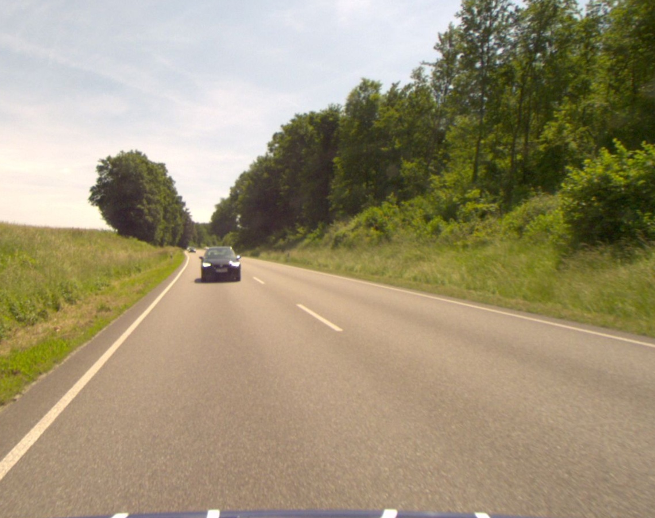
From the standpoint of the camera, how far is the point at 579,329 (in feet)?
34.5

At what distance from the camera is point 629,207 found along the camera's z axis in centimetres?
1718

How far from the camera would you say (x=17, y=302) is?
35.4 ft

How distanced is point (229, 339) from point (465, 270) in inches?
559

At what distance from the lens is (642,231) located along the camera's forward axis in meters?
16.5

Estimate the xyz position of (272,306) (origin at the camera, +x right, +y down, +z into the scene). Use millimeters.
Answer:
(-1611, 1288, 14215)

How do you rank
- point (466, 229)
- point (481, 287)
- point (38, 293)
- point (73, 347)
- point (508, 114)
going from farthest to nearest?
1. point (508, 114)
2. point (466, 229)
3. point (481, 287)
4. point (38, 293)
5. point (73, 347)

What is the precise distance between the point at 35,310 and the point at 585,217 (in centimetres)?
1664

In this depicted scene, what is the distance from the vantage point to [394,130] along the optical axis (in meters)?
66.2

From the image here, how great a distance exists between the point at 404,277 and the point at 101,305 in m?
14.0

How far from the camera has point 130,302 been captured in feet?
47.1

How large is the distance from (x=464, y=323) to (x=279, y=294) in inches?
298

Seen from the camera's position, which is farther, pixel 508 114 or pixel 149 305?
pixel 508 114

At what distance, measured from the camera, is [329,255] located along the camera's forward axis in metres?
44.5

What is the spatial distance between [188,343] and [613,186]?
14.2m

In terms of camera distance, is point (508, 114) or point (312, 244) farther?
point (312, 244)

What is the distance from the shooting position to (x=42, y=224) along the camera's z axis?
3534cm

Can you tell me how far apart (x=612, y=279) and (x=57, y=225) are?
39.8 meters

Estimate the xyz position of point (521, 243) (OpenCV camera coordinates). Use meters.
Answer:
(7.33, -0.65, 23.11)

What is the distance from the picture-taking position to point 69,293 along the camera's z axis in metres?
14.4

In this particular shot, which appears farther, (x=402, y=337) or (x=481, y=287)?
(x=481, y=287)

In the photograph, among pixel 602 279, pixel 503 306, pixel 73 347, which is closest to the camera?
pixel 73 347

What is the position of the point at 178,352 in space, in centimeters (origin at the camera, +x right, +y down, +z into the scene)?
(-241, 149, 800)
